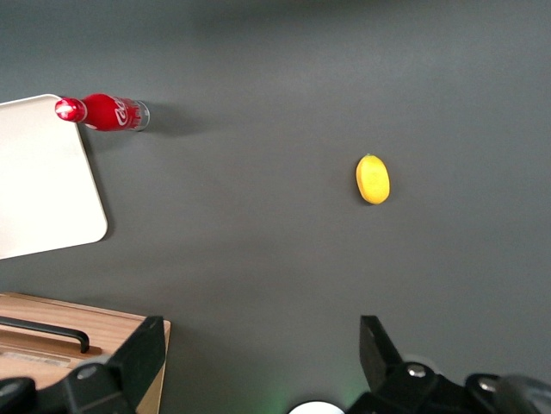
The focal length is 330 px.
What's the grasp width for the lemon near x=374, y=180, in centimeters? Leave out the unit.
5.3
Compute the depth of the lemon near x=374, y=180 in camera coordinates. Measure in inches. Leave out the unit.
21.6
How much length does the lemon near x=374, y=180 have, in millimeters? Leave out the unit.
83
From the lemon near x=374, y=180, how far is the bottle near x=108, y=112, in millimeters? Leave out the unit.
405
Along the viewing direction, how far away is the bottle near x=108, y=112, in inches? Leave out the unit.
16.7
